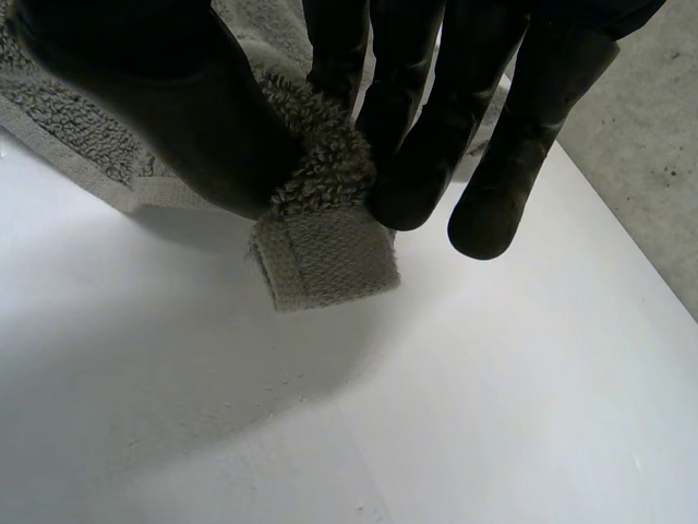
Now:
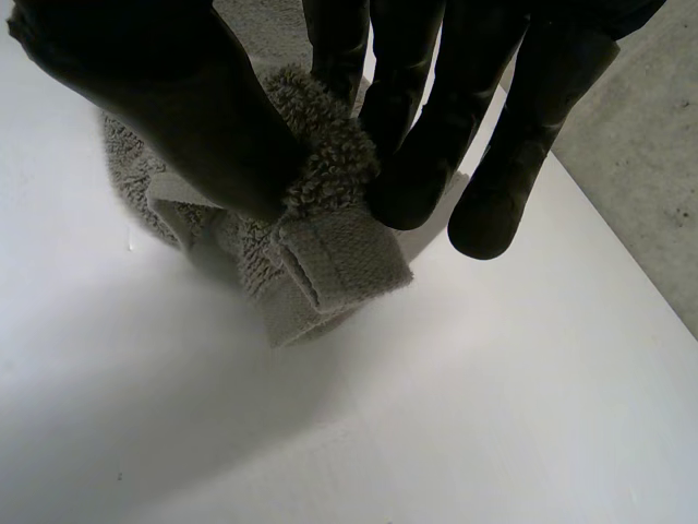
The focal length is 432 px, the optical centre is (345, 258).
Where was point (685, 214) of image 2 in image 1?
[673, 173]
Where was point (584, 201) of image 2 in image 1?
[568, 162]
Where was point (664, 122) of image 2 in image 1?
[653, 76]
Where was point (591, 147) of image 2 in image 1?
[576, 106]
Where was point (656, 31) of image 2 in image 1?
out of view
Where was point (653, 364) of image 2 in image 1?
[645, 326]
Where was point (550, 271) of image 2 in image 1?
[538, 226]
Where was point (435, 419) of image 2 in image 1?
[416, 380]
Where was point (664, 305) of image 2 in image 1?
[651, 268]
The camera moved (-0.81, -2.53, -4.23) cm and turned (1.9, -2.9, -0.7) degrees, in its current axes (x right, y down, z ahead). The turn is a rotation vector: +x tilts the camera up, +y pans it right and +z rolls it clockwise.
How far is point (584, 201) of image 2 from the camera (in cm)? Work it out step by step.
In image 1: (568, 162)
Lens distortion: small
Without the rotation = (568, 162) rotated by (-1.9, 2.9, 0.7) degrees = (596, 177)
Shift in y = 177 - 201 = -24 px
Pixels from centre = 177 - 258 = -81 px
Depth = (focal length * move down - pixels from centre * move ahead) / shift = (432 * (-2.53) - (-81) * (-4.23)) / (-24) = (-1092.96 - 342.63) / (-24) = -1435.59 / (-24) = 59.8 cm
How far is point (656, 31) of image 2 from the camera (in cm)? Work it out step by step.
In image 1: out of view, so can't triangulate
Depth ≈ 53.8 cm
